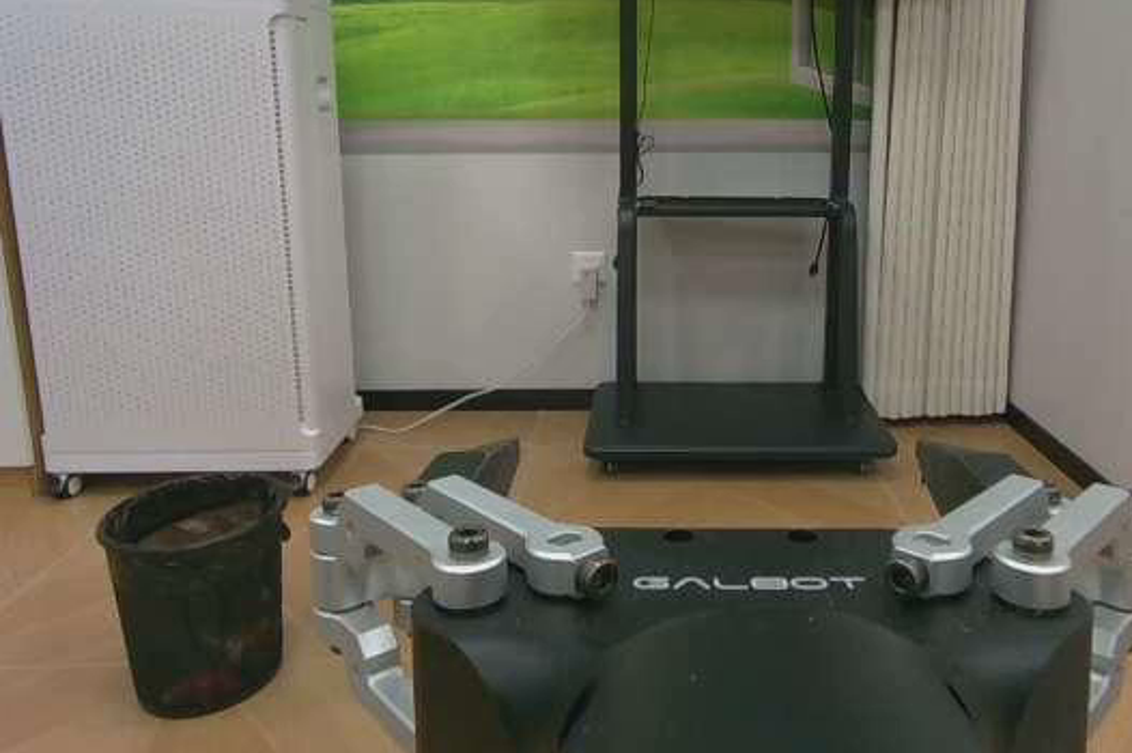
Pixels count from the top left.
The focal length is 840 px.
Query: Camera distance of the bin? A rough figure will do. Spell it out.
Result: Forty-three inches
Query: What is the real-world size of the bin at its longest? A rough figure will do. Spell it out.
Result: Thirteen inches
